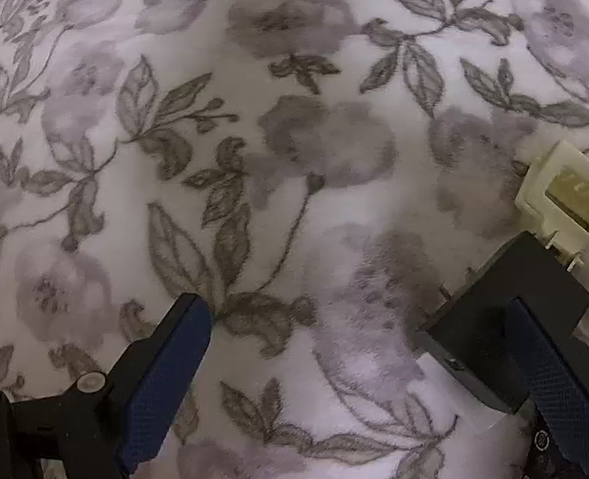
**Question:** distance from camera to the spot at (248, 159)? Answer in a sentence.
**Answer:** The distance from the camera to the spot at (248, 159) is 19.0 cm.

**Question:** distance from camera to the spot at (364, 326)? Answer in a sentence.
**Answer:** The distance from the camera to the spot at (364, 326) is 17.0 cm.

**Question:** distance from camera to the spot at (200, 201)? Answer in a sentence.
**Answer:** The distance from the camera to the spot at (200, 201) is 19.0 cm.

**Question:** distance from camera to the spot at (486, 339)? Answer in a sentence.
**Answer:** The distance from the camera to the spot at (486, 339) is 11.2 cm.

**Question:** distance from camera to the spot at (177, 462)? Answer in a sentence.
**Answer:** The distance from the camera to the spot at (177, 462) is 16.9 cm.

